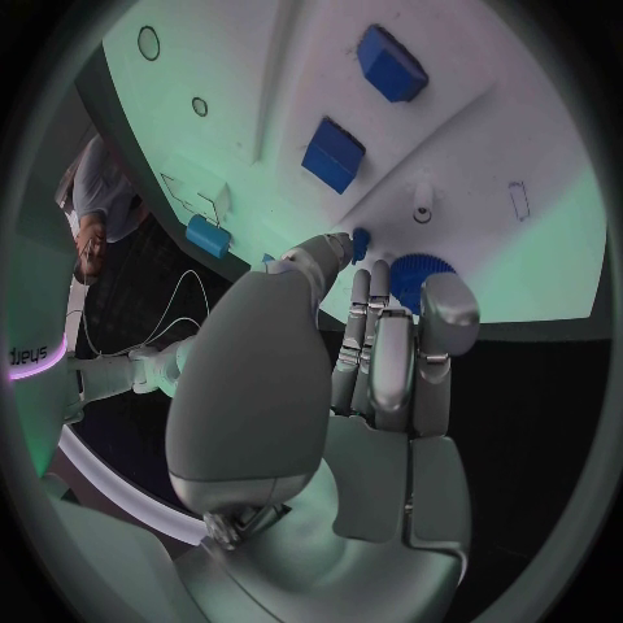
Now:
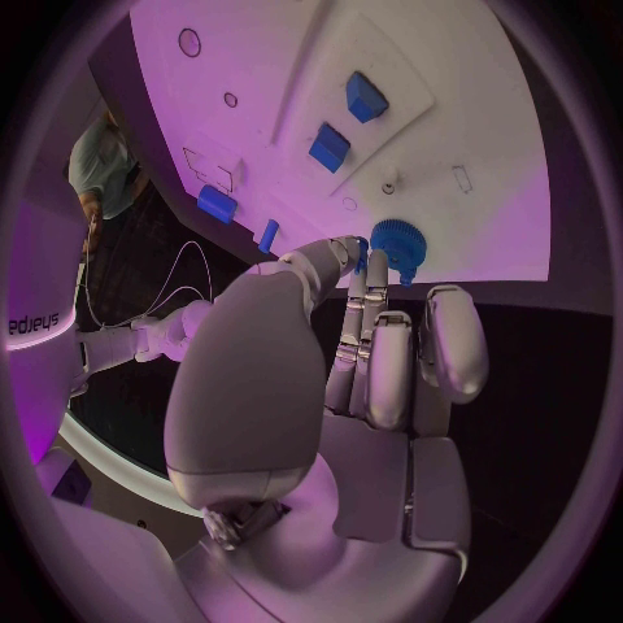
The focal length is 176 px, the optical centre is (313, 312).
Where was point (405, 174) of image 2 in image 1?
[443, 194]
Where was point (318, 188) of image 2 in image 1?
[321, 217]
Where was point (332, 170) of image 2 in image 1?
[339, 189]
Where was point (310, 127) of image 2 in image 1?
[304, 129]
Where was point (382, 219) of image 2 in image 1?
[405, 254]
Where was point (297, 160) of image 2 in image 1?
[291, 179]
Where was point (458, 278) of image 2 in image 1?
[492, 319]
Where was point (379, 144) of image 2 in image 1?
[411, 147]
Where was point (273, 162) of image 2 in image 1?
[262, 185]
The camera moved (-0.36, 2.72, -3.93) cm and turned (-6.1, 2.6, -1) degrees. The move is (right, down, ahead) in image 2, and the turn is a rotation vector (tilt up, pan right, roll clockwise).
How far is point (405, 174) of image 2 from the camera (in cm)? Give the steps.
In image 1: (443, 194)
Lens distortion: too large to triangulate
Estimated depth ≈ 10.4 cm
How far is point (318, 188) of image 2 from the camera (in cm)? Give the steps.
In image 1: (321, 217)
Lens distortion: too large to triangulate
Estimated depth ≈ 15.4 cm
